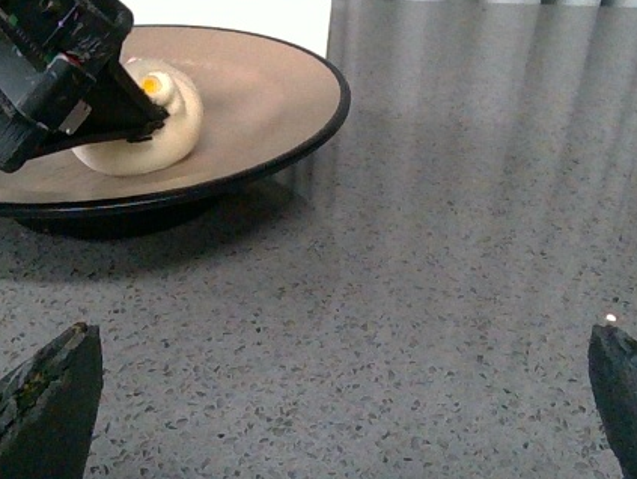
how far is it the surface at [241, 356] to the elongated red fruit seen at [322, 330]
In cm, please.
This photo doesn't show any elongated red fruit.
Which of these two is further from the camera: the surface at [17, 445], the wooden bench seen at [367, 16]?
I can't tell, because I don't see any wooden bench.
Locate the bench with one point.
[434, 247]
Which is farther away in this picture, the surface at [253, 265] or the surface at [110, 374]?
The surface at [253, 265]
